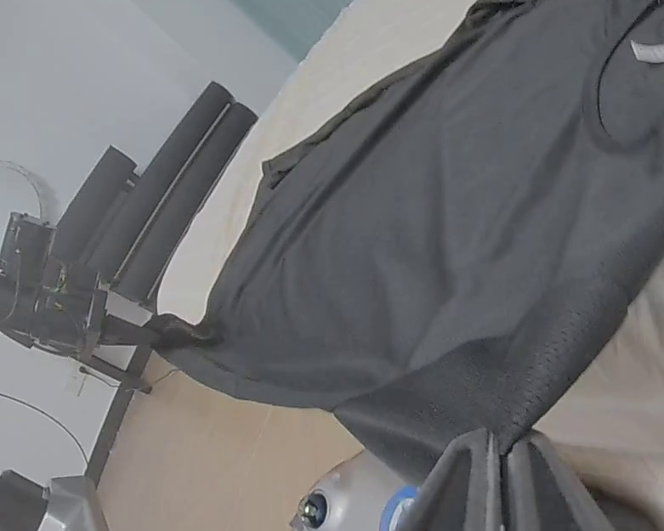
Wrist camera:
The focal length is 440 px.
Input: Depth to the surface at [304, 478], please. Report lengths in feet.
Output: 3.3
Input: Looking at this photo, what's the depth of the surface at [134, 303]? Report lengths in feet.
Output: 7.2
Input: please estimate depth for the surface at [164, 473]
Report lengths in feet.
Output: 5.3
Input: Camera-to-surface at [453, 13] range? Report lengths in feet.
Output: 1.8
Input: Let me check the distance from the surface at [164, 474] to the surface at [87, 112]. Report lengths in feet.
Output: 5.6
